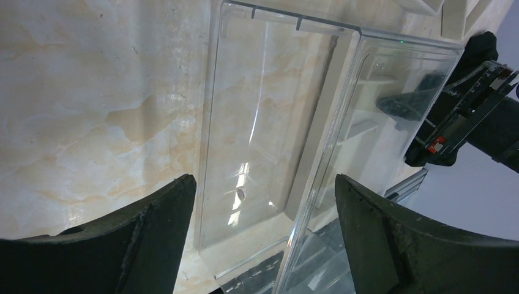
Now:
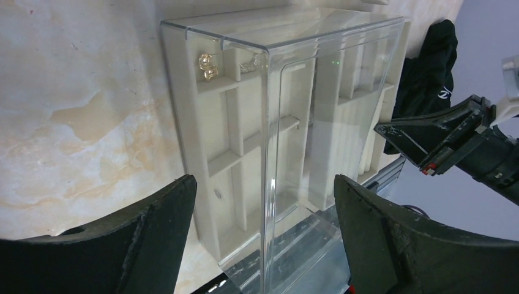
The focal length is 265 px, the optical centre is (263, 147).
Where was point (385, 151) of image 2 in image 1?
[408, 162]
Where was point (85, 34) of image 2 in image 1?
[146, 38]
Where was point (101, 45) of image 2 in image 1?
[159, 49]
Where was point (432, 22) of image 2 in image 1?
[473, 33]
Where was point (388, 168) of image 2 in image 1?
[409, 179]
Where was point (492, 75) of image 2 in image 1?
out of view
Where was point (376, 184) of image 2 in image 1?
[396, 195]
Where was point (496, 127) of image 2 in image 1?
moved
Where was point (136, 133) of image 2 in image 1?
[180, 136]
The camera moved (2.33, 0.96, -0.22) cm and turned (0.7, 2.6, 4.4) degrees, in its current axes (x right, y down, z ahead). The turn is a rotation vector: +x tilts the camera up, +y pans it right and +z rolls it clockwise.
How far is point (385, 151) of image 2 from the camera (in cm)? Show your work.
Match in image 1: (408, 162)
Lens distortion: small
Without the rotation = (408, 162) rotated by (-0.7, -2.6, -4.4) degrees = (394, 154)
Disparity in x = 394 - 385 = 9 px, too small to triangulate
Depth ≈ 61.1 cm
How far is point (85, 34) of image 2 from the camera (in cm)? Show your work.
Match in image 1: (146, 38)
Lens distortion: small
Without the rotation = (146, 38) rotated by (-0.7, -2.6, -4.4) degrees = (124, 49)
Disparity in x = 124 - 85 = 39 px
Pixels from centre = 124 - 263 = -139 px
Depth = (focal length * move right - pixels from centre * move ahead) / disparity = (265 * 2.33 - (-139) * (-0.22)) / 39 = (617.45 - 30.58) / 39 = 586.87 / 39 = 15.0 cm
